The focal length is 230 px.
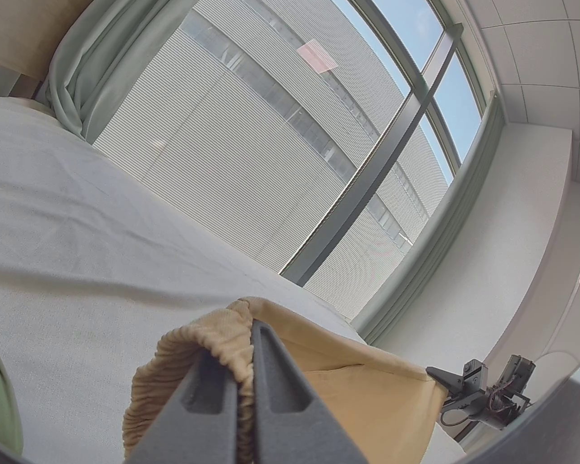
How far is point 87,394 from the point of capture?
5.71 inches

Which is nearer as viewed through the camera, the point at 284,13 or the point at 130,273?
the point at 130,273

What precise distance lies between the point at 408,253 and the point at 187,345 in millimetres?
1961

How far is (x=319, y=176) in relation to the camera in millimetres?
1366

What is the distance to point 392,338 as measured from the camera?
1.888 meters

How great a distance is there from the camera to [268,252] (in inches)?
54.33

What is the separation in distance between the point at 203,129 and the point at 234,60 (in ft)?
1.206

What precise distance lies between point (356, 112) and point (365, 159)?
0.306 m

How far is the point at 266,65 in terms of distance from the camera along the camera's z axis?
38.55 inches

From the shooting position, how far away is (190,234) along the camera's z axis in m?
0.772

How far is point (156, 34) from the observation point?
59.2 cm

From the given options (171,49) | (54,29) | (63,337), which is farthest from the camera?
(171,49)

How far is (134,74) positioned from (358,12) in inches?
55.18

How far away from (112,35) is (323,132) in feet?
3.711

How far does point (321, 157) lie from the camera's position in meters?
1.325

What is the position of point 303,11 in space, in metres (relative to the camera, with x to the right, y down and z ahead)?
(0.138, -1.176, 0.948)

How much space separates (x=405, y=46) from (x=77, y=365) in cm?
216.4

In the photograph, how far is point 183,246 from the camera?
0.629 meters

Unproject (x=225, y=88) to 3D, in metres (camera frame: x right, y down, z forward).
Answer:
(-0.279, -0.664, 0.929)

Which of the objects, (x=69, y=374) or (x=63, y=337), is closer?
(x=69, y=374)

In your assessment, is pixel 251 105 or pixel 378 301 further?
pixel 378 301

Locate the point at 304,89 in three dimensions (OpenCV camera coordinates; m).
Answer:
(0.104, -0.752, 1.124)

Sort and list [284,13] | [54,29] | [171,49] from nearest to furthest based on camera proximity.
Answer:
[54,29] < [171,49] < [284,13]
